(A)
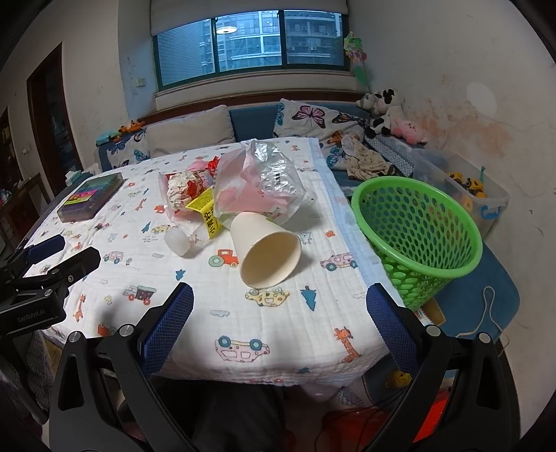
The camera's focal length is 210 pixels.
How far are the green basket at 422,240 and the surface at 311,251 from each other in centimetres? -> They're about 34.1 centimetres apart.
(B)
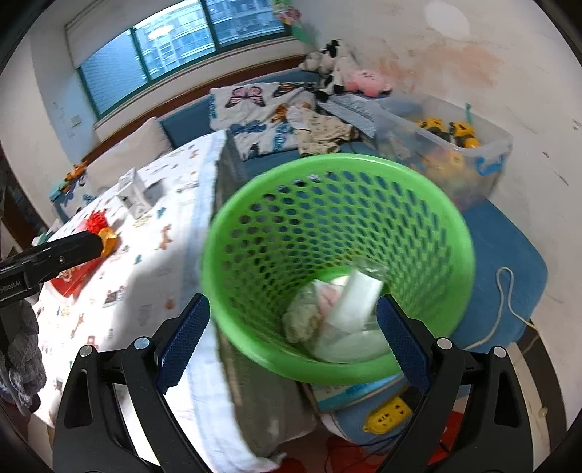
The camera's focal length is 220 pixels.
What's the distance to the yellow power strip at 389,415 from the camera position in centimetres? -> Looks like 27.1 centimetres.
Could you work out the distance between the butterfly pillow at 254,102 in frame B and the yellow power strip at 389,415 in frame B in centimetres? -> Around 131.1 centimetres.
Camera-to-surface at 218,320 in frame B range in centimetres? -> 16.6 centimetres, roughly.
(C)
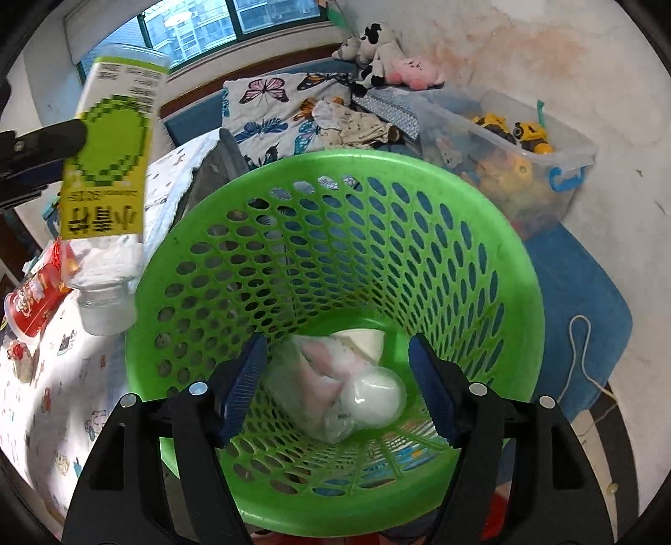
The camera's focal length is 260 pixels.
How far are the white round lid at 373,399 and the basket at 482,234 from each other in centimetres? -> ~19.2 centimetres
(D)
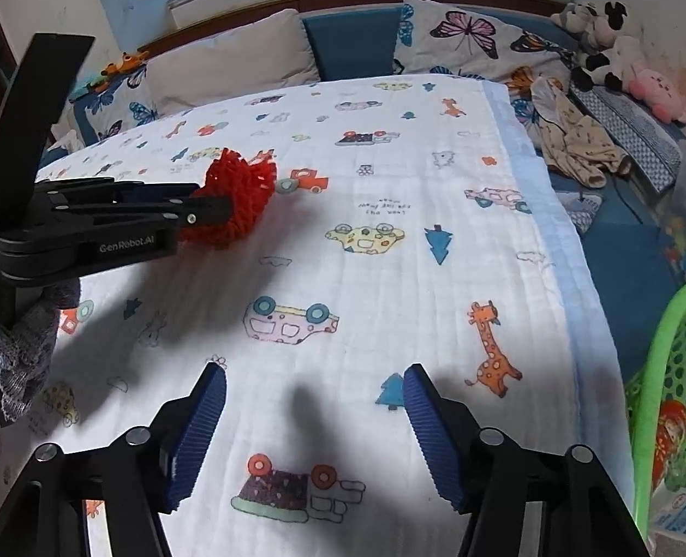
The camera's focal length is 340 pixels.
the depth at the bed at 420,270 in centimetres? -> Estimated at 18.7 centimetres.
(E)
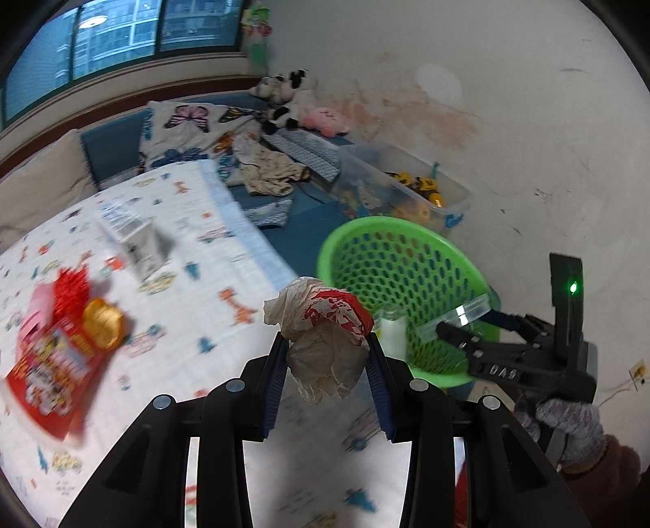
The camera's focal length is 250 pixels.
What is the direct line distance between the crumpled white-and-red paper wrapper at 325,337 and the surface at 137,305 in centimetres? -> Approximately 22.8 centimetres.
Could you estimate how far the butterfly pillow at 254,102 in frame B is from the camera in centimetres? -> The camera is 102.0 centimetres from the butterfly pillow at 254,102 in frame B.
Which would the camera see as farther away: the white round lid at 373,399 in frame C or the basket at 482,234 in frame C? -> The white round lid is deeper.
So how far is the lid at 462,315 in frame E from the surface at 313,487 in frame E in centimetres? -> It comes to 21.5 centimetres.
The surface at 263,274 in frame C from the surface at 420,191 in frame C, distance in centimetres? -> approx 18.1 centimetres
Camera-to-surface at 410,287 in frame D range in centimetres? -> 18.0 centimetres or so.
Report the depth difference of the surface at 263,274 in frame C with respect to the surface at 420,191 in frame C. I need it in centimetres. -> 8.0 centimetres more distance.
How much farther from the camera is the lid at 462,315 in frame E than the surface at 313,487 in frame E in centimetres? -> The lid at 462,315 in frame E sits 9.0 centimetres further back.
